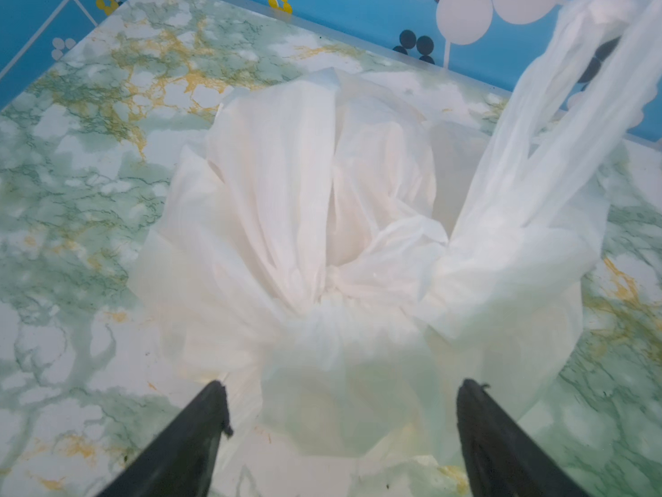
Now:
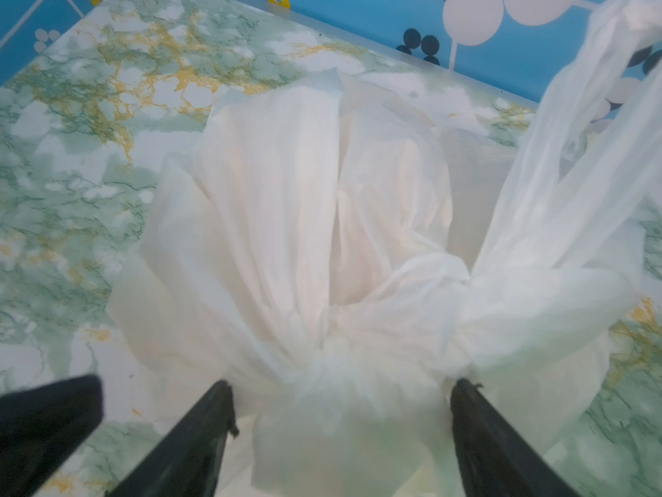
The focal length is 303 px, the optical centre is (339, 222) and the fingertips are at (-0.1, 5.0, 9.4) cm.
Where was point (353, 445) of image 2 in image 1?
[347, 381]
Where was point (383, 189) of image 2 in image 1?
[371, 163]
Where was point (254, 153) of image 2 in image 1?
[259, 135]
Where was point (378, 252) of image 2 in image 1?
[367, 217]
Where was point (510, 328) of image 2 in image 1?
[481, 280]
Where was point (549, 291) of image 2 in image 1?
[515, 247]
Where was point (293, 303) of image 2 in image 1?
[295, 262]
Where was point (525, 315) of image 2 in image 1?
[493, 268]
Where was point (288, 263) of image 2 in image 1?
[290, 229]
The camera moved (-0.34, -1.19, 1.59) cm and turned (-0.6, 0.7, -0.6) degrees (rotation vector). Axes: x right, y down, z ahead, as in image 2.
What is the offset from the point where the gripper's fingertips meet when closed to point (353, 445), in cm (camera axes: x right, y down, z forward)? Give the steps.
Match in image 1: (347, 381)
Lens distortion: small
Without the rotation = (347, 381) rotated by (0.6, -0.7, 0.6) degrees = (342, 377)
Disparity in y = 377 - 445 = -68 px
Pixels from centre = 377 - 222 = 155 px
Depth = (focal length * move down - pixels from centre * move ahead) / disparity = (303 * (-1.19) - 155 * 1.59) / (-68) = (-360.57 - 246.45) / (-68) = -607.02 / (-68) = 8.9 cm
Right of the camera ~ 0.4 cm
Down from the camera ~ 6.2 cm
From the fingertips = (right, down, depth) - fingertips = (0.4, 6.2, 8.9) - (-0.1, 5.0, 9.4) = (0.5, 1.2, -0.5) cm
If I closed now, would that point be between the fingertips? yes
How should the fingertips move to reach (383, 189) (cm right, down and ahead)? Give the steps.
Match in image 1: (371, 163)
Lens distortion: small, but non-square pixels can throw off triangulation
Depth ~ 9.5 cm
Right of the camera = (x - centre x) * depth / focal length = (383 - 339) * 9.5 / 303 = 1.4 cm
Down from the camera = (y - centre y) * depth / focal length = (189 - 222) * 9.5 / 303 = -1.0 cm
From the fingertips = (right, down, depth) - fingertips = (1.4, -1.0, 9.5) - (-0.1, 5.0, 9.4) = (1.5, -6.0, 0.1) cm
If I closed now, would that point be between the fingertips? no
